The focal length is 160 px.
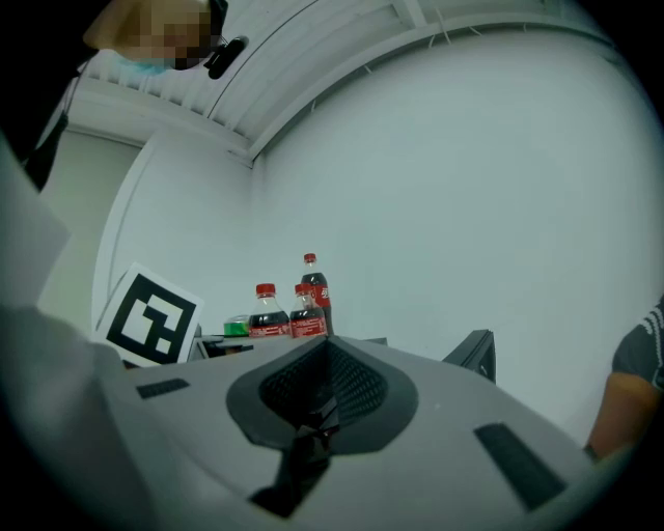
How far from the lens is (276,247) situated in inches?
40.43

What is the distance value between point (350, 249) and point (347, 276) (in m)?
0.12

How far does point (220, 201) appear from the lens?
1.05 meters

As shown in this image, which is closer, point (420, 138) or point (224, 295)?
point (420, 138)

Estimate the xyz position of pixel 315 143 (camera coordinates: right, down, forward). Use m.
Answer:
(-0.103, -0.837, 0.954)

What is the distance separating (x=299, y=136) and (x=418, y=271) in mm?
1355

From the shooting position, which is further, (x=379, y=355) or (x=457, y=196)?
(x=457, y=196)

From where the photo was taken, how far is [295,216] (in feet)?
3.15

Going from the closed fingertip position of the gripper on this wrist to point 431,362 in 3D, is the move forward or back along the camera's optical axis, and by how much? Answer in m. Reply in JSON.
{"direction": "back", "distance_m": 0.042}

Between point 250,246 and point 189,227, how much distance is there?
47.0 cm

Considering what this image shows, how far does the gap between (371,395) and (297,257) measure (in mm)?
874

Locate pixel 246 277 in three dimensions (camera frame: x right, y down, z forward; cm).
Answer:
(-61.7, 11.4, 106.7)

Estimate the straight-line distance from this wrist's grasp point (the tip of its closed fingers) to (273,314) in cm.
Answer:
12.2

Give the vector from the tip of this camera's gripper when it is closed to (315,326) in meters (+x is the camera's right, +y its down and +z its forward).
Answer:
(-0.017, 0.052, 0.137)

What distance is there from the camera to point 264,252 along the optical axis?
109.0 centimetres

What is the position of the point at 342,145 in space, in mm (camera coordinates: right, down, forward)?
(73, -691, 807)

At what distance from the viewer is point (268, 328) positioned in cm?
18.8

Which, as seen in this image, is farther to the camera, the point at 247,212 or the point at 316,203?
the point at 247,212

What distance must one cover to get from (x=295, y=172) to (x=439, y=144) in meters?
0.91

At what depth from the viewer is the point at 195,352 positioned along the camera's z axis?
9.2 centimetres

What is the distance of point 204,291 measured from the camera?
810 mm

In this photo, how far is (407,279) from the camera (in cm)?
55.2

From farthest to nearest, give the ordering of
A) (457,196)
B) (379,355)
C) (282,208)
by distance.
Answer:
(282,208)
(457,196)
(379,355)

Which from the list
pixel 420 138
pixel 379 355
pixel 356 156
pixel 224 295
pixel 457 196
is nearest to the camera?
pixel 379 355

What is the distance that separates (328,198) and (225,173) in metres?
1.06

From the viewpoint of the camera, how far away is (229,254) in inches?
39.98

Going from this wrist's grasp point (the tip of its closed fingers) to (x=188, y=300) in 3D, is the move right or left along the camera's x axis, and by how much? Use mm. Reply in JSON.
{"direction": "left", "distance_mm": 108}
